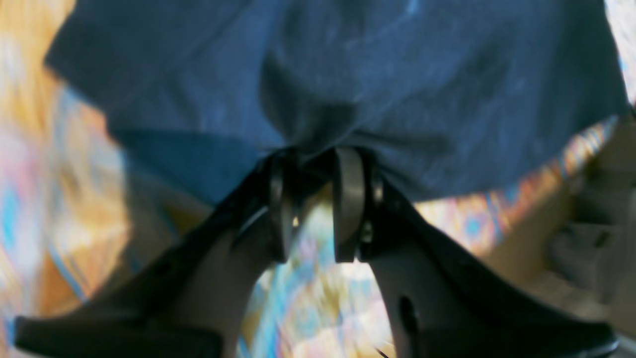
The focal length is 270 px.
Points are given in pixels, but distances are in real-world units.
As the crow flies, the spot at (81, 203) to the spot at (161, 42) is 0.056 m.
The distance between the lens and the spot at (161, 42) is 0.079 m.
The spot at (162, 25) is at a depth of 0.078 m.
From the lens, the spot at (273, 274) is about 0.114 m away.
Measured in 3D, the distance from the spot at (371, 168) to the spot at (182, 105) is 0.065 m.
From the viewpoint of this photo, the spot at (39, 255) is 0.082 m away.
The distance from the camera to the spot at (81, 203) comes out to 0.084 m.
